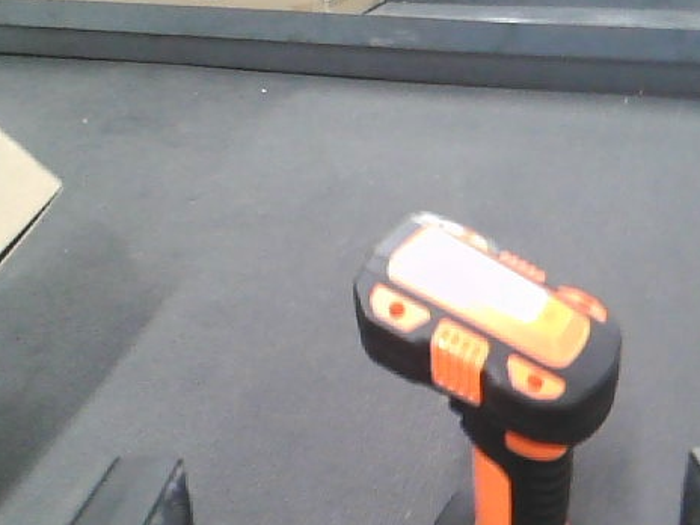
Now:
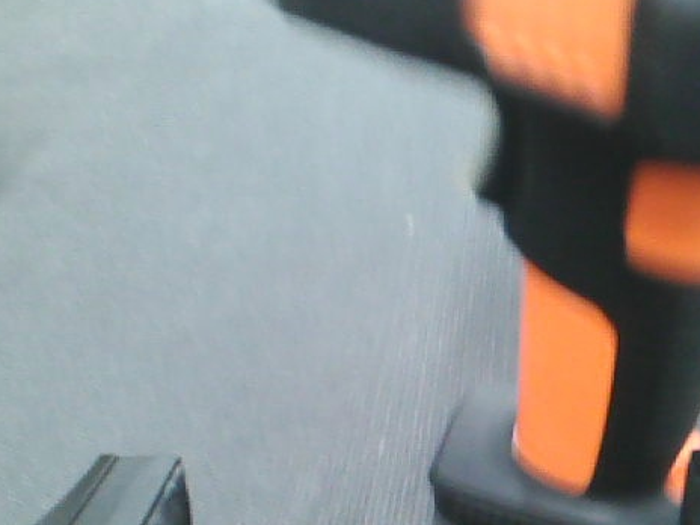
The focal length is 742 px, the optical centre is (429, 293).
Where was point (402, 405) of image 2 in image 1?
[424, 488]
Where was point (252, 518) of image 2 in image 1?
out of view
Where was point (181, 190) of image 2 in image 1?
[308, 327]
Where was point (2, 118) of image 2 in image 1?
[199, 263]
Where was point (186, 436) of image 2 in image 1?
[298, 494]
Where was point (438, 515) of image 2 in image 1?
out of view
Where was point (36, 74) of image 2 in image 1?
[221, 229]
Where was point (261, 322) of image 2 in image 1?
[348, 425]
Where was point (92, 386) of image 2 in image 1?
[247, 457]
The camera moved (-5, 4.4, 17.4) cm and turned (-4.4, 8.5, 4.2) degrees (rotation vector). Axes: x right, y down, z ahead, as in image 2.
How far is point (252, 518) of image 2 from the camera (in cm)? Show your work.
Match in image 1: out of view, so can't triangulate
Depth ≈ 23.2 cm
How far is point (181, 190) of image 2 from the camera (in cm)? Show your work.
Match in image 1: (308, 327)
Lens distortion: small
Corrected for the turn = (308, 327) rotated by (4.4, -8.5, -4.2) degrees = (192, 283)
Parallax in y = 283 − 190 = 93 px
Pixels from centre = 283 − 293 = -10 px
Depth = (focal length × move down − pixels from centre × move ahead) ÷ parallax = (742 × 4.4 − (-10) × 17.4) ÷ 93 = (3264.8 − (-174)) ÷ 93 = 3438.8 ÷ 93 = 37.0 cm
